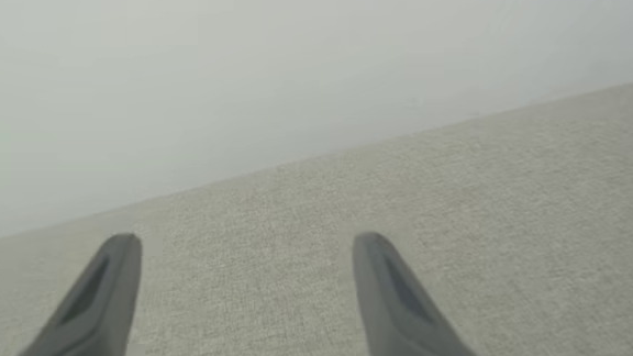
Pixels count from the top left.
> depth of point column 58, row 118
Looks like 532 mm.
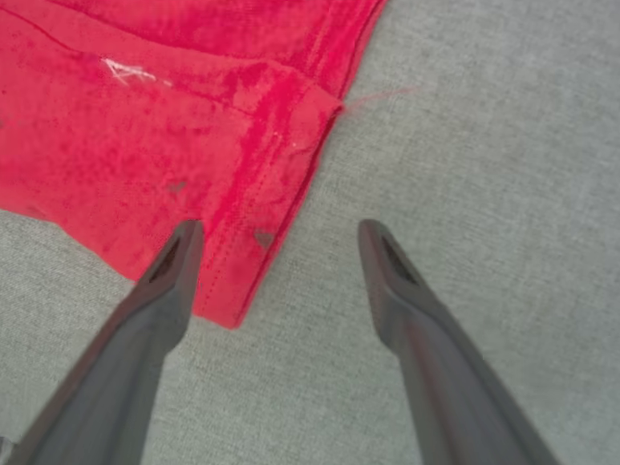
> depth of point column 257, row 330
Looks like 159 mm.
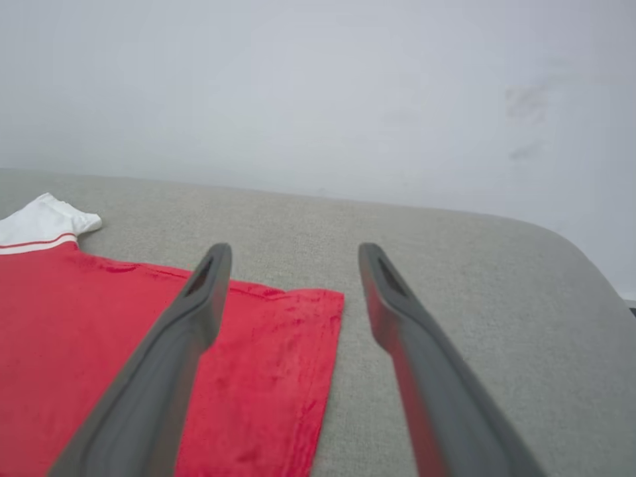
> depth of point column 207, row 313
Looks like 80 mm.
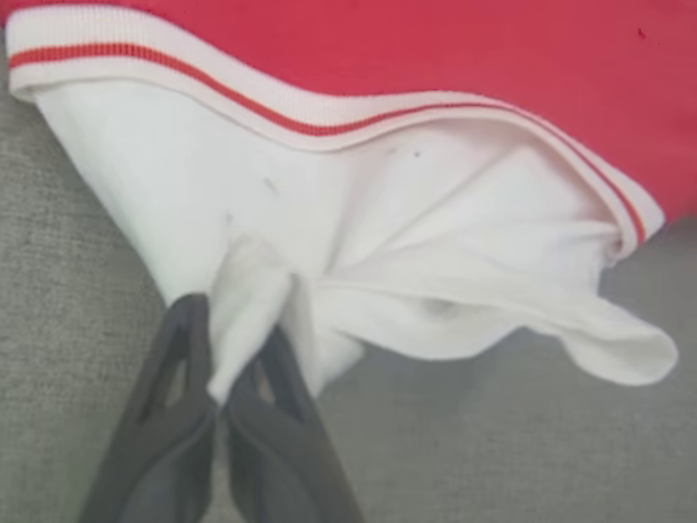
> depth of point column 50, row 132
Looks like 145 mm.
